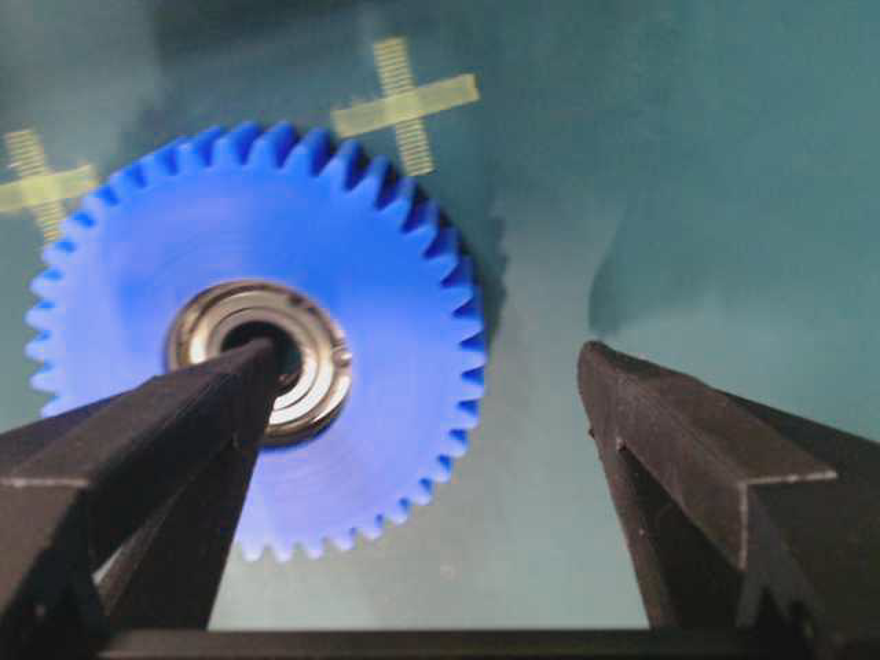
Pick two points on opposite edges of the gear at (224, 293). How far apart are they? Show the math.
True size ≈ 8.0 cm
Edges: (87, 197), (459, 457)
Size in the image = sqrt((459 - 87)^2 + (457 - 197)^2) = 454 px
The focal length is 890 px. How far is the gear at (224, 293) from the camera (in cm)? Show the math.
Depth = focal length * true size / size in the image = 890 * 8.0 / 454 = 15.7 cm
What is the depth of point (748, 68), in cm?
15.9
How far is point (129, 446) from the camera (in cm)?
10.1
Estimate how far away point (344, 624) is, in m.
0.208
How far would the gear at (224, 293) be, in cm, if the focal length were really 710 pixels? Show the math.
Depth = focal length * true size / size in the image = 710 * 8.0 / 454 = 12.5 cm
